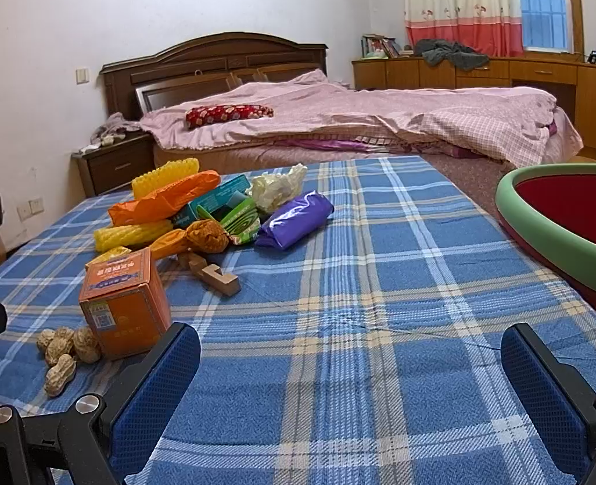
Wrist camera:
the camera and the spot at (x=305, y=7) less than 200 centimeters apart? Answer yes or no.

no

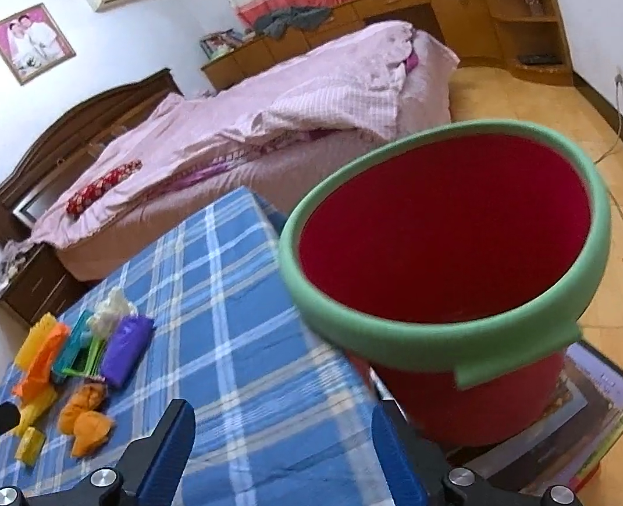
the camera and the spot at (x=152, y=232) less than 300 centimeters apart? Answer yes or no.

yes

